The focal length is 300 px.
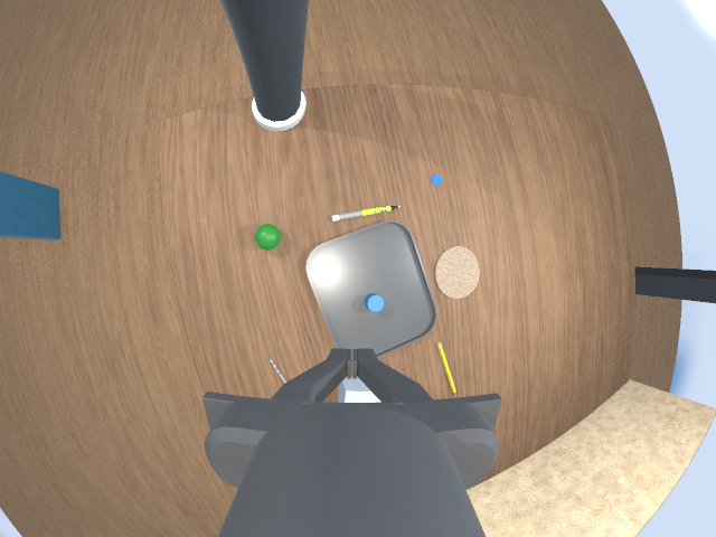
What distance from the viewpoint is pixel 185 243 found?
41.5 centimetres

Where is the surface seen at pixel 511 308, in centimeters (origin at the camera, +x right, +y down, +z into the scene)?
(31.2, 8.0, 54.1)

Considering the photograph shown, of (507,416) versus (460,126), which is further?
(507,416)

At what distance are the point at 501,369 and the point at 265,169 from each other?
589mm

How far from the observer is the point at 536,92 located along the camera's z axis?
1546 millimetres

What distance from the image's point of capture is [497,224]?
1.726 feet

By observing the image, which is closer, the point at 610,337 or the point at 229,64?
the point at 610,337

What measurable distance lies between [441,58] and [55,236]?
2.361m

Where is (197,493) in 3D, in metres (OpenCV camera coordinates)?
(-0.934, 1.312, 1.188)

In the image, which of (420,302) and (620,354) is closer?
(420,302)

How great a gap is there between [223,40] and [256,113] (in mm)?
1340

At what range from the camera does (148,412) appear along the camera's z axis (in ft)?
3.728

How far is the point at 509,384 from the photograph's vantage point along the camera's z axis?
0.550 meters

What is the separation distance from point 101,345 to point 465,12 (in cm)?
302.8

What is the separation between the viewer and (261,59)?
0.763 feet

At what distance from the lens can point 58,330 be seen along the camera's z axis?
3.300 ft

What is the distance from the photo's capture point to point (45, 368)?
3.187ft
